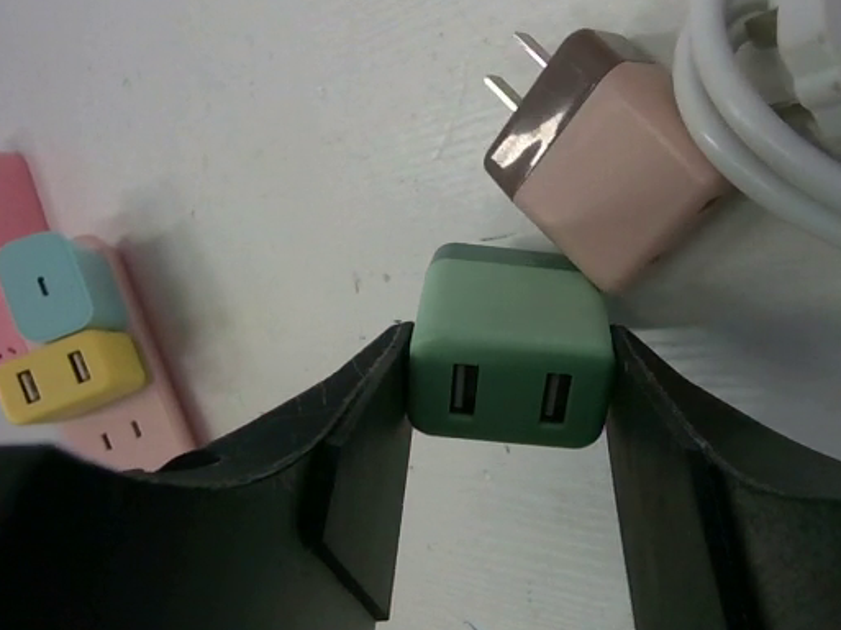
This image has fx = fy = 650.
Operator: Which has more distance from the camera: the teal plug seen at (512,365) or the yellow plug seen at (86,369)?
Robot: yellow plug
Operator: Would you mind estimating how wide the teal plug seen at (512,365) is in cm? Digits only.
Robot: 3.9
Operator: What's the length of the vector from the yellow plug seen at (86,369) to the teal plug seen at (512,365) in cm? Digits only.
Robot: 20.5
